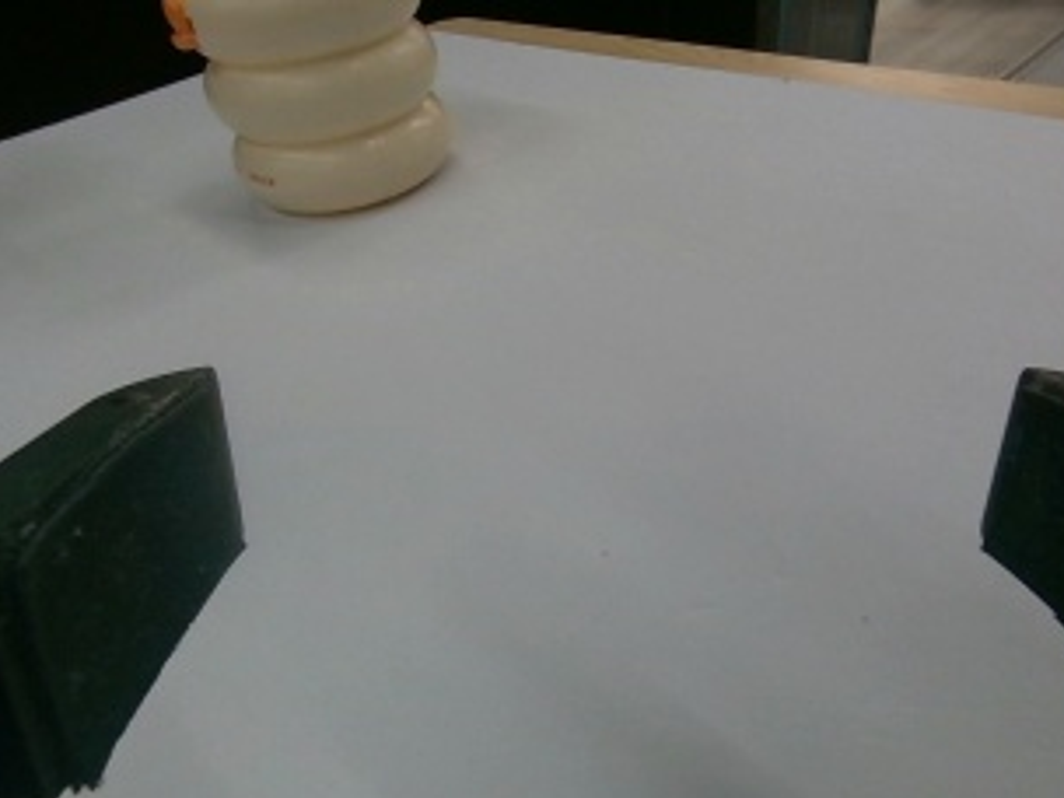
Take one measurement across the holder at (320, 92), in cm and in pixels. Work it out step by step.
Physical size ≈ 9.6 cm
Edges: (215, 106), (442, 106)
Apparent size = 442 - 215 = 227 px
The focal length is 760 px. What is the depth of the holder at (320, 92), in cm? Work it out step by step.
Distance from the camera = focal length × physical size / apparent size = 760 × 9.6 / 227 = 32.1 cm
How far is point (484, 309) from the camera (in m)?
0.269
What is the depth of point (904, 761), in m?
0.137
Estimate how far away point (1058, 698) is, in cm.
14.1
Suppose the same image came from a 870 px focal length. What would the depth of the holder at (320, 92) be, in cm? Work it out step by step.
Distance from the camera = focal length × physical size / apparent size = 870 × 9.6 / 227 = 36.8 cm
